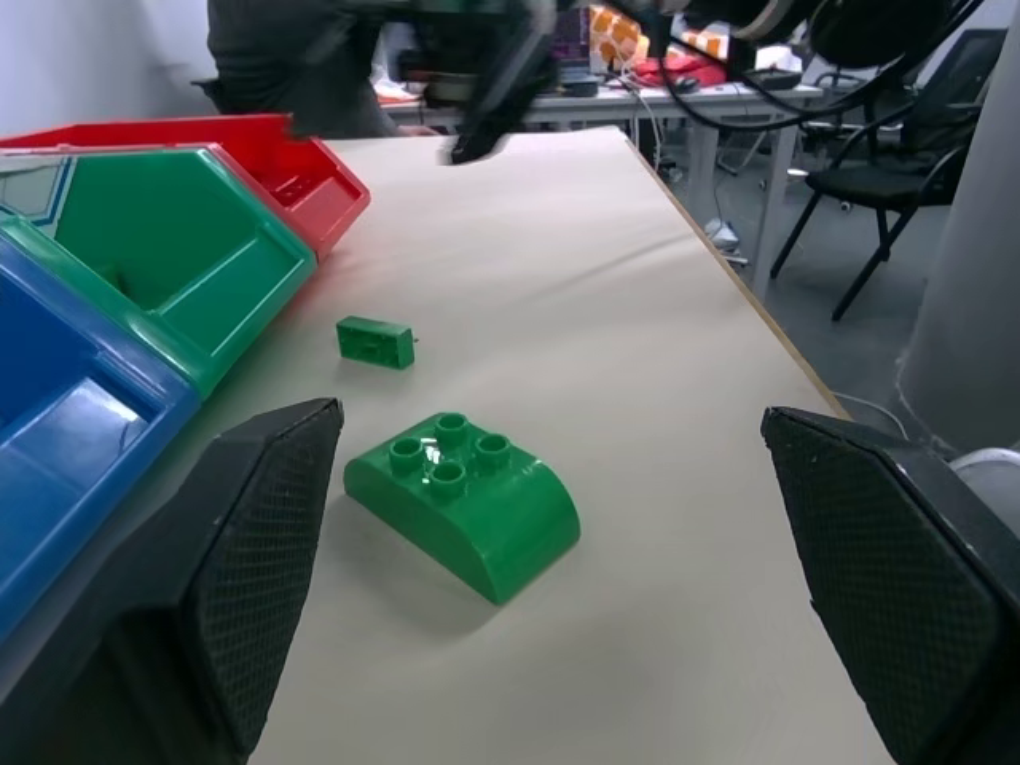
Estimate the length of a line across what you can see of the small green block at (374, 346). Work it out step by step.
Physical size ≈ 1.7 cm
Edges: (371, 362), (379, 322)
Size in the image = √((379 - 371)² + (362 - 322)²) = 41 px
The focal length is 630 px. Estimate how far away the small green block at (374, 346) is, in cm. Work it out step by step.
Depth = focal length × physical size / size in the image = 630 × 1.7 / 41 = 26.1 cm
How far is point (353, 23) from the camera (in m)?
0.258
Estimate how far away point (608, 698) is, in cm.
12.8
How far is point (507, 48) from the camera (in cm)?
24.4
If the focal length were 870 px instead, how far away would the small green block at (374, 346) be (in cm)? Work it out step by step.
Depth = focal length × physical size / size in the image = 870 × 1.7 / 41 = 36.1 cm
